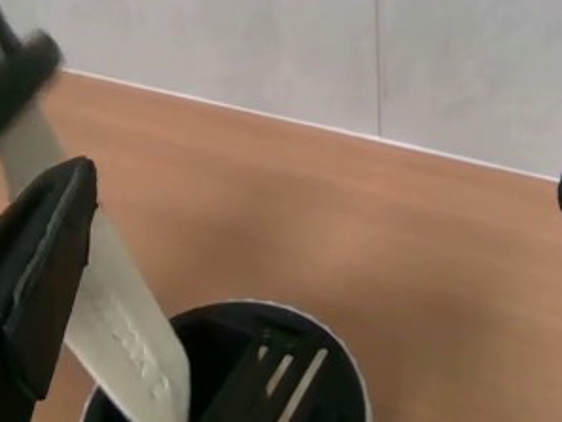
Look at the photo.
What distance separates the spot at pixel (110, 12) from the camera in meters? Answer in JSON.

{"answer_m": 0.878}

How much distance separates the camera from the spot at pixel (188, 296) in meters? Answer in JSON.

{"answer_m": 0.649}

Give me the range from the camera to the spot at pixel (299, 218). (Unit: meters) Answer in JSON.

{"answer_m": 0.728}

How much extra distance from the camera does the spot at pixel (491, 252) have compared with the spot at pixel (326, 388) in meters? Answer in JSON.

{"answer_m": 0.321}

